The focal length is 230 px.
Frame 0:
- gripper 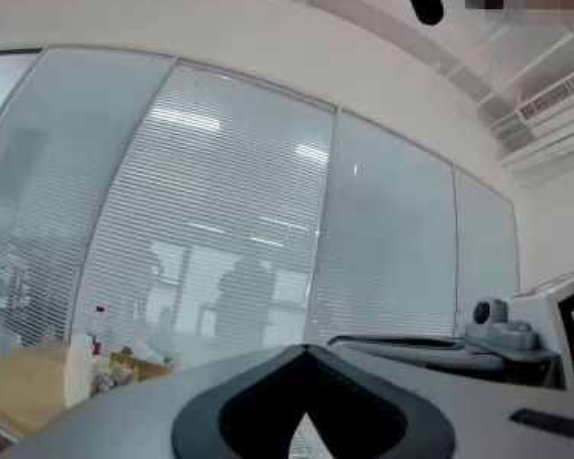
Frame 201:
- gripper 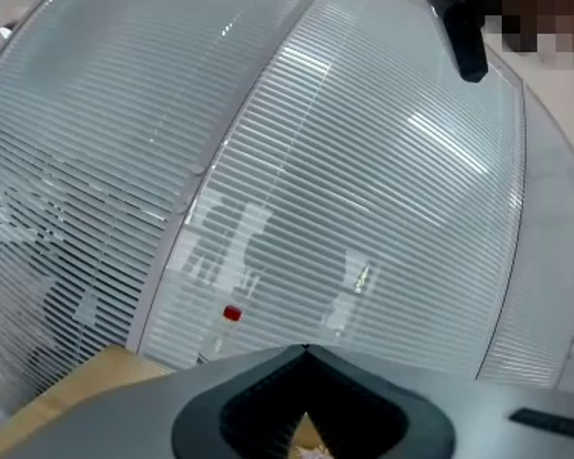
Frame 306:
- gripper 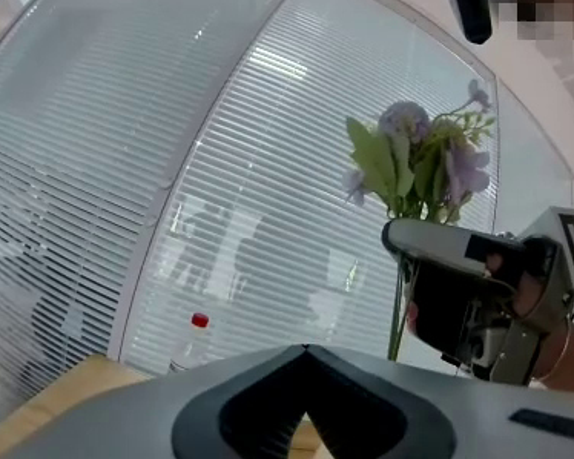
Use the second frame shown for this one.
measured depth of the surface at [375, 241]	58 centimetres.
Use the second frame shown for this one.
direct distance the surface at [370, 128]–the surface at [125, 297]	77 centimetres.
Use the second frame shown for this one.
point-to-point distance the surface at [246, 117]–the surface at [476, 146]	79 centimetres.
